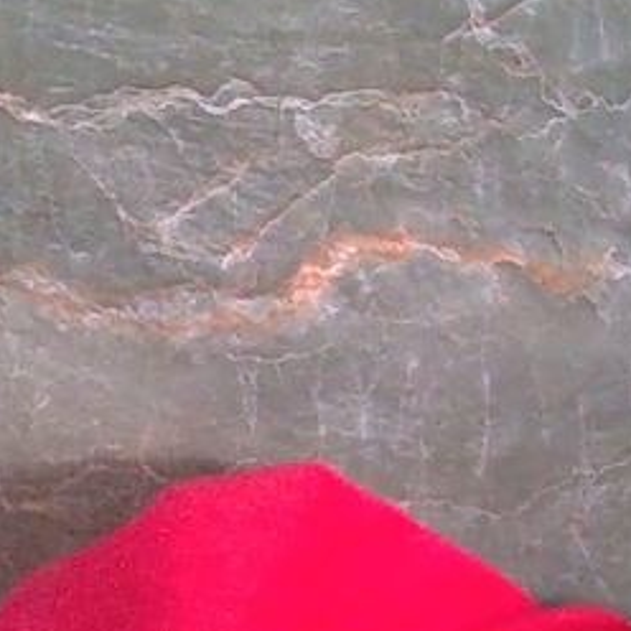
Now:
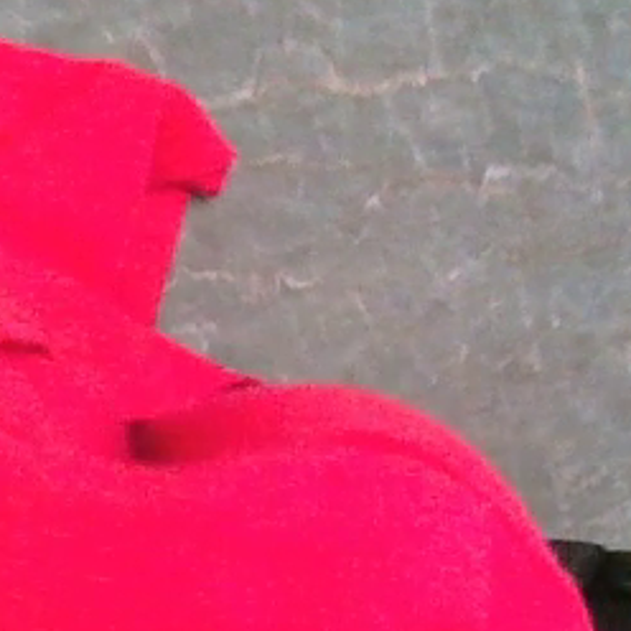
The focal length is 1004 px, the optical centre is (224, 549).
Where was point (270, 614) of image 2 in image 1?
moved
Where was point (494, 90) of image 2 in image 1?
out of view
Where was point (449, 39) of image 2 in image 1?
out of view
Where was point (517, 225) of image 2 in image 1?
out of view
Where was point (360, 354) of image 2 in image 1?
out of view
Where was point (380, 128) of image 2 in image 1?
out of view
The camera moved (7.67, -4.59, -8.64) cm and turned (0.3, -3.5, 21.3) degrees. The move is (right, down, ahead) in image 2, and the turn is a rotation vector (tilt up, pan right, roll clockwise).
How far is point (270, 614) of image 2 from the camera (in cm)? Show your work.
Same point in image 1: it moved, so can't triangulate
Depth ≈ 8.3 cm
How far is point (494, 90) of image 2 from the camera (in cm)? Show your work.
Same point in image 1: out of view, so can't triangulate
Depth ≈ 36.0 cm
